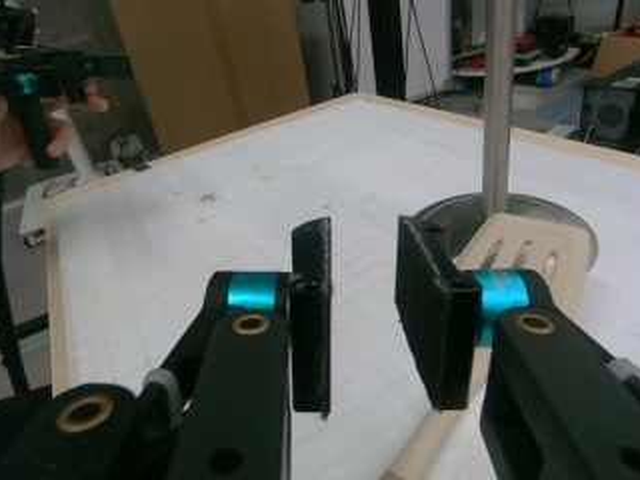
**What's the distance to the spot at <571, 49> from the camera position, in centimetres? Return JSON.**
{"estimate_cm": 277.8}

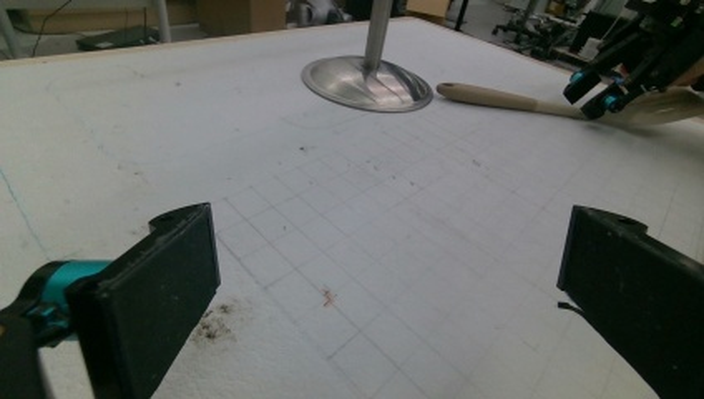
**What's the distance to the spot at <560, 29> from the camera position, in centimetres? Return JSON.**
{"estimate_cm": 319.0}

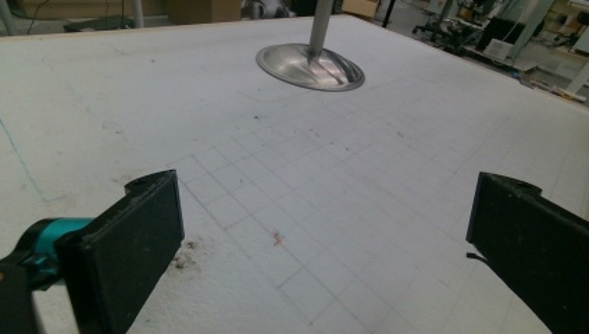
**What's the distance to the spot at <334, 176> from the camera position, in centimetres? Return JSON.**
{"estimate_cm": 24.0}

